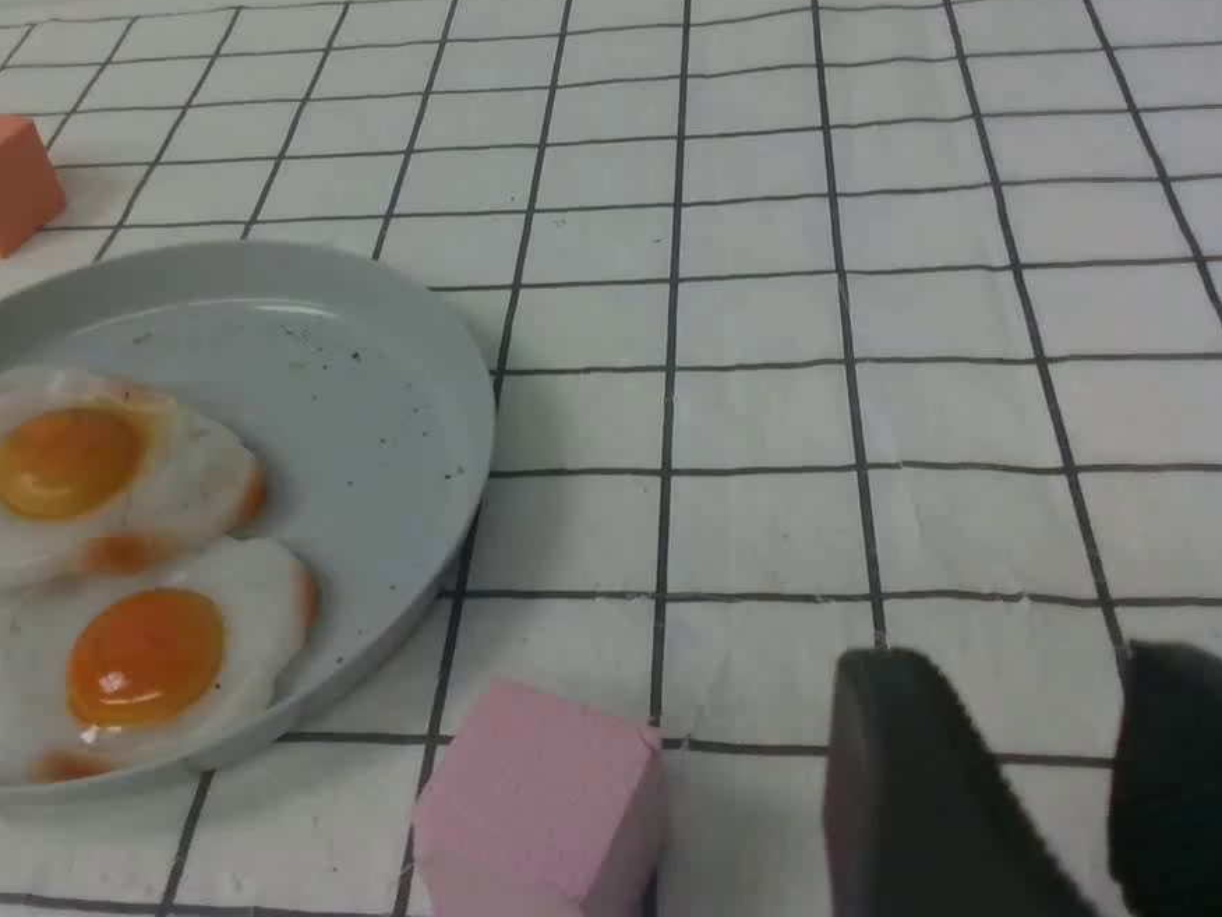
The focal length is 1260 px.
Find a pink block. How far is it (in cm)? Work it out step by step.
Location: (540, 799)
Edge pixels: (419, 799), (666, 799)
Span in the image = 666 - 419 = 247 px
Actual span ~ 4.5 cm
Depth = focal length * actual span / span in the image = 1260 * 4.5 / 247 = 23.0 cm
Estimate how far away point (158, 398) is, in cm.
34.8
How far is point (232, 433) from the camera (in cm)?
34.9
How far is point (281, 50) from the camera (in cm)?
51.1
